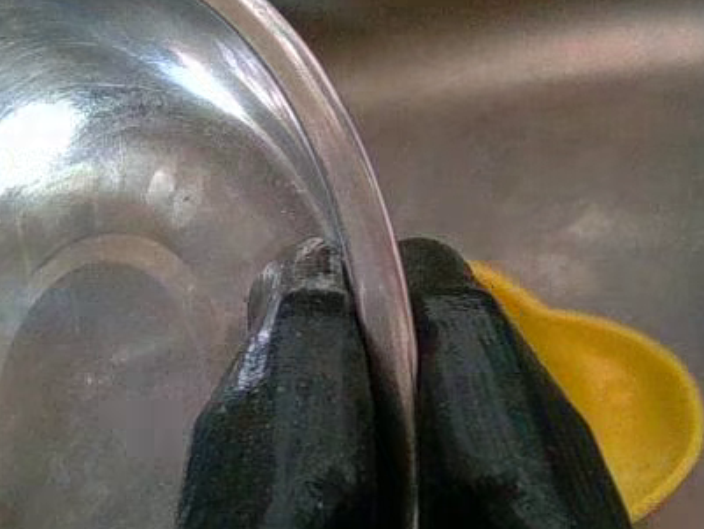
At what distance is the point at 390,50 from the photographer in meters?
0.277

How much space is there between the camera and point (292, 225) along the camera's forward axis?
115 millimetres

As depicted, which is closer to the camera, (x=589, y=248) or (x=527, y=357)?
(x=527, y=357)

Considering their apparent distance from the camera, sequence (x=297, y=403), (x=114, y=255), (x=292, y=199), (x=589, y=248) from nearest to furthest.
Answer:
(x=297, y=403) → (x=292, y=199) → (x=114, y=255) → (x=589, y=248)

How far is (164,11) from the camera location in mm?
111

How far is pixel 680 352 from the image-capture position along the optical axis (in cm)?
23.6

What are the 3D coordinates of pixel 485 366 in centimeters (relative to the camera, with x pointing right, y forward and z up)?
(1.2, 6.6, -0.9)

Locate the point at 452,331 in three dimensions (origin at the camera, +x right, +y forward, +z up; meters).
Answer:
(0.010, 0.069, -0.006)

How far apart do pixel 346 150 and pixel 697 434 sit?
0.176 meters

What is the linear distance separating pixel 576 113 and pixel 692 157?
43 millimetres

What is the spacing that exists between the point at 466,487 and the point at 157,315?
0.296 feet

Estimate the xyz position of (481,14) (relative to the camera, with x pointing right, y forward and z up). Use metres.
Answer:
(0.049, 0.266, 0.095)

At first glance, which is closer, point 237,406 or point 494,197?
point 237,406

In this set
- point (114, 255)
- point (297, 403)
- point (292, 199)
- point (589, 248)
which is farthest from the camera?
point (589, 248)

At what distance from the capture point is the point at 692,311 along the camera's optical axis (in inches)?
9.46

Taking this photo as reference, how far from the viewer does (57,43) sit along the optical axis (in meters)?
0.135

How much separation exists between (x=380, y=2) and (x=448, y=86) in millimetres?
45

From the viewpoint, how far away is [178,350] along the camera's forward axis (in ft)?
0.433

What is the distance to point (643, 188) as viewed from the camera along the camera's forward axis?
260 millimetres

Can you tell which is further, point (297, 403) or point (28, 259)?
point (28, 259)

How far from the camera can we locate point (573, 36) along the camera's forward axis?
0.269 m

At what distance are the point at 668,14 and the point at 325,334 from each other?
242 mm

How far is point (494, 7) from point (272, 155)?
0.585ft
